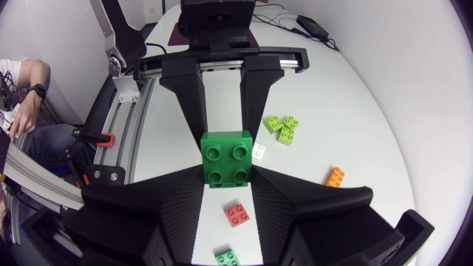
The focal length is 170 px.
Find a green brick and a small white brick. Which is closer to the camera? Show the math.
Green brick: pixel (227, 158), depth ≈ 10.9 cm
Small white brick: pixel (259, 152), depth ≈ 31.9 cm
Comparison: 10.9 < 31.9
Closer to the camera: green brick
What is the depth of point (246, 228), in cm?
25.3
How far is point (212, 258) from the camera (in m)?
0.214
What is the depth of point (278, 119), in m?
0.400
